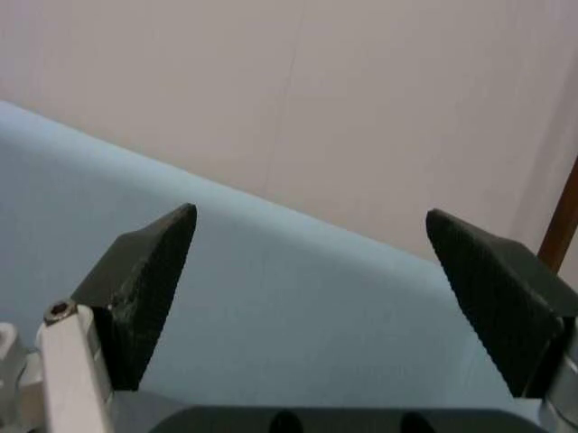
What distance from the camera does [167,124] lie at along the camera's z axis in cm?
75.7

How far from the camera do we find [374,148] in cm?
79.2

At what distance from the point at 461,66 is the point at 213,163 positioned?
68.3cm

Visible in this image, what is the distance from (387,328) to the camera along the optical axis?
0.32 m

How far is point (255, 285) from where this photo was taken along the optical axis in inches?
12.01

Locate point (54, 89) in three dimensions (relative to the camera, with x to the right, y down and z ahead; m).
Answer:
(-0.583, -0.244, 0.728)

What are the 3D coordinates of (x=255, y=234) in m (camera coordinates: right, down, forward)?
(-0.032, 0.012, 0.302)

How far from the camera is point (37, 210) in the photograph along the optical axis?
0.28 metres

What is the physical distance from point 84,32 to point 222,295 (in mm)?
707

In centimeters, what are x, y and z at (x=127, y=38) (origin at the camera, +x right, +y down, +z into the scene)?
(-39.1, -33.5, 71.4)

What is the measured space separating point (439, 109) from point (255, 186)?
20.44 inches

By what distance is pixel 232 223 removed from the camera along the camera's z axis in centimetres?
30.0

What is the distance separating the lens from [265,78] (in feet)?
2.45

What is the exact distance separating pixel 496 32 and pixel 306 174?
0.56m

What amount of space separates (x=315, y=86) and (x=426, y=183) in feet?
1.22

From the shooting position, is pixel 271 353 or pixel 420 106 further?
pixel 420 106

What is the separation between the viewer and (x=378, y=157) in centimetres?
79.6

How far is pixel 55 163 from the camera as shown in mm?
286

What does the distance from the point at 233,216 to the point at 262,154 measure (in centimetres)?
49.6

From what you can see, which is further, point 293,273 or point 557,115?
point 557,115

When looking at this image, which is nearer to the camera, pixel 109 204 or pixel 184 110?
pixel 109 204
